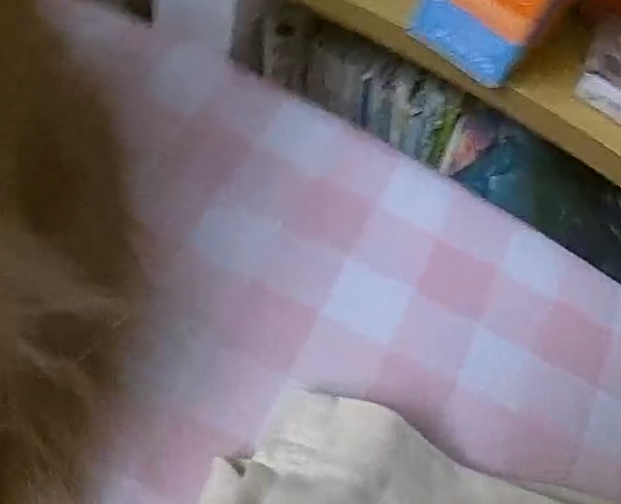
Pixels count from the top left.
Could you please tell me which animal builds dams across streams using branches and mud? The beaver
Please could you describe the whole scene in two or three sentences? A pink and white checked surface fills the middle of the view, with a beige fabric item lying at the bottom. Along the top right is a wooden shelf holding an orange and blue object, with what look like books beneath it. A blurry brown, hair-like shape covers the left side.
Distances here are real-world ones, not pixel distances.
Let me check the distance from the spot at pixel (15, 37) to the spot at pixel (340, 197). About 137 millimetres, straight-line.
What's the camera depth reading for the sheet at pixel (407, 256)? 263 millimetres, roughly.
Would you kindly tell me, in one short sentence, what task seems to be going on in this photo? No task is clearly shown, though it may involve the beige fabric item at the bottom.
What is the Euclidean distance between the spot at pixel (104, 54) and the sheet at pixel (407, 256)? approx 149 millimetres
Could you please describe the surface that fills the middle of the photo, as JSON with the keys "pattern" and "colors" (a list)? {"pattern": "checked", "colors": ["pink", "white"]}
